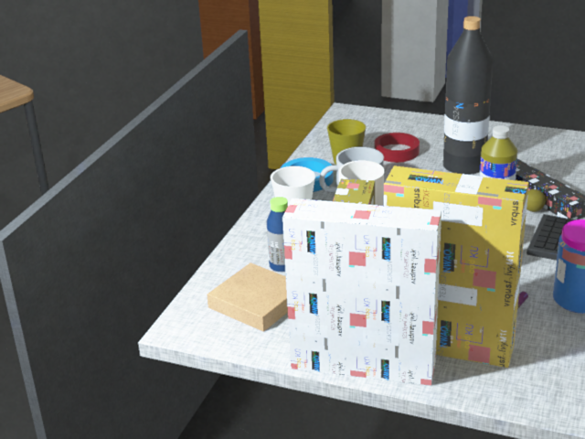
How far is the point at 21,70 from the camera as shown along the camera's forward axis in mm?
4341

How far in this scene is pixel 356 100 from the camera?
392.0 cm

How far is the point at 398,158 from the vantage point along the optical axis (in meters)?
2.046

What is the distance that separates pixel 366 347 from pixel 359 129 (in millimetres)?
724

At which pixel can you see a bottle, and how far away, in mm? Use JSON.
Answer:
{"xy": [499, 155], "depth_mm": 1841}

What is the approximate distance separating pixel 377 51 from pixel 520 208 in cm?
312.0

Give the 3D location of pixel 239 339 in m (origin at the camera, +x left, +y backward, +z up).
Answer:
(0.083, -1.555, -0.189)

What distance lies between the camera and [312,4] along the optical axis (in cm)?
307.4

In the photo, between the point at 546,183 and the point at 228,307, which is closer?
the point at 228,307

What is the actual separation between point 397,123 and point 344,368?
2.906ft

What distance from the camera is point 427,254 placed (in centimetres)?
132.8

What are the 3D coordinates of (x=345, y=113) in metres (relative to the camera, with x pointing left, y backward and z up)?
(-0.121, -2.269, 0.243)

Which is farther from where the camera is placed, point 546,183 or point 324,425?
point 324,425

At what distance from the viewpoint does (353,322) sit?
141.5 cm

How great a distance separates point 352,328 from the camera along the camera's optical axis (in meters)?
1.421

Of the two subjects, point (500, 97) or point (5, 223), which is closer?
point (5, 223)

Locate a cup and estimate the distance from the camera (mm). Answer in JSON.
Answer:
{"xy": [345, 135], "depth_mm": 1994}

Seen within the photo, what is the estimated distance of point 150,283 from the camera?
6.718 feet

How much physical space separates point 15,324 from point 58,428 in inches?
10.24
